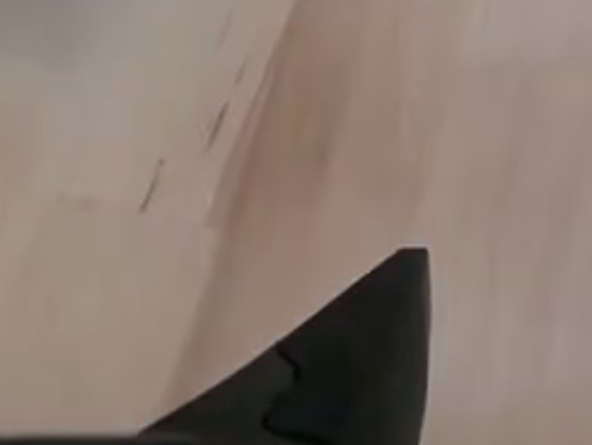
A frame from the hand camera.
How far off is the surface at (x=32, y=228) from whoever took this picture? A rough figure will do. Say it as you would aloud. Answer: Twenty-one centimetres
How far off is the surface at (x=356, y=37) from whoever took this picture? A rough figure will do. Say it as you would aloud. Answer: Twenty-one centimetres
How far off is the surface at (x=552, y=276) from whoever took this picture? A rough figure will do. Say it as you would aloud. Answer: Eighteen centimetres
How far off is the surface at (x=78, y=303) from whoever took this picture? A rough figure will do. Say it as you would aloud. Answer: Twenty centimetres
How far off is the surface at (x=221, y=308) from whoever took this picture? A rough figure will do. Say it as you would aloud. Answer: Nineteen centimetres
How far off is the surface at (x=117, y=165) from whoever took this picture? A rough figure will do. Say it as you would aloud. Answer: Twenty-one centimetres
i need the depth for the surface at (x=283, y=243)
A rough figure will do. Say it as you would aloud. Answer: Nineteen centimetres
